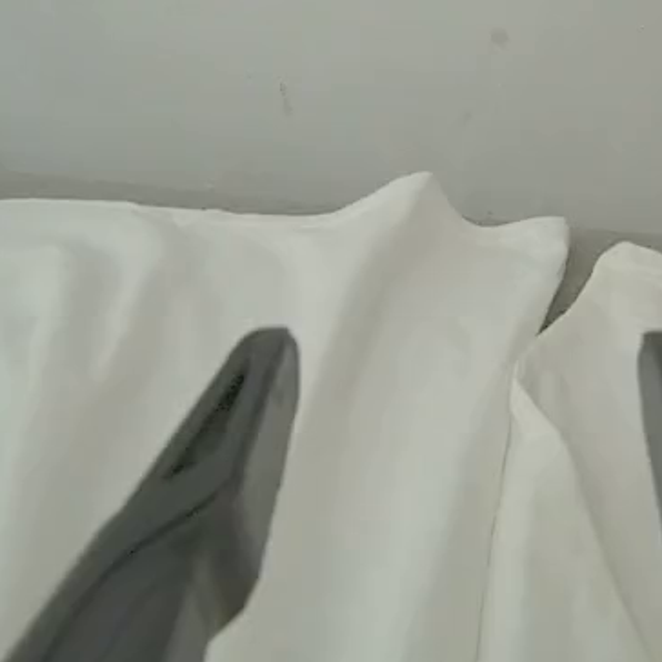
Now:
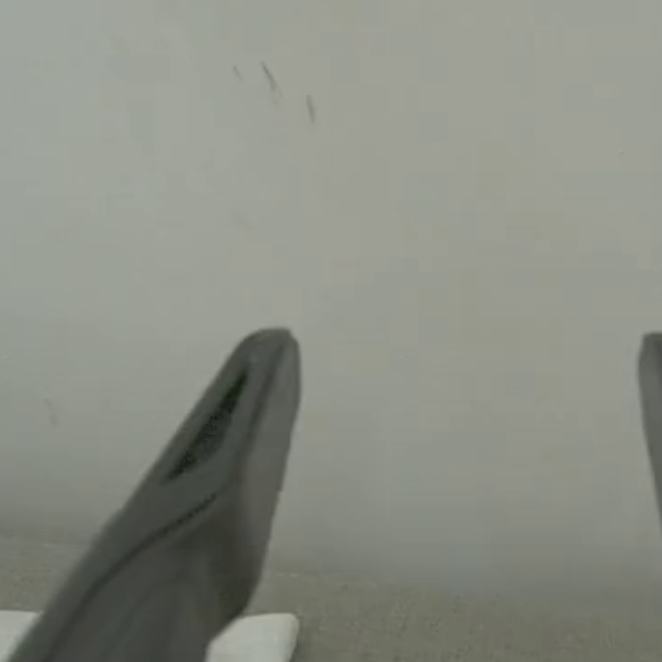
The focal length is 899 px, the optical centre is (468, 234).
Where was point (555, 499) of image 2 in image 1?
out of view
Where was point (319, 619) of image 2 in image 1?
[583, 230]
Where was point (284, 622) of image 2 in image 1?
[555, 222]
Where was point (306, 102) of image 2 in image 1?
out of view
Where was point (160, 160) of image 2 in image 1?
out of view
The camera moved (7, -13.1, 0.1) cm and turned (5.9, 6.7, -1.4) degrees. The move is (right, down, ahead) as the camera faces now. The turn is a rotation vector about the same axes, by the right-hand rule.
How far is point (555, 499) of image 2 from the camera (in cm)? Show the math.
Match in image 1: out of view, so can't triangulate
Depth ≈ 50.0 cm
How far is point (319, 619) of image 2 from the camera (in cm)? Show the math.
Match in image 1: (583, 230)
Lens distortion: small
Without the rotation = (583, 230) rotated by (-5.9, -6.7, 1.4) degrees = (476, 324)
Parallax in y = 324 - 619 = -295 px
Pixels from centre = 324 - 234 = 90 px
Depth = (focal length × move down - pixels from centre × move ahead) / parallax = (899 × (-13.1) - 90 × 0.1) / (-295) = (-11776.9 - 9) / (-295) = -11785.9 / (-295) = 40.0 cm
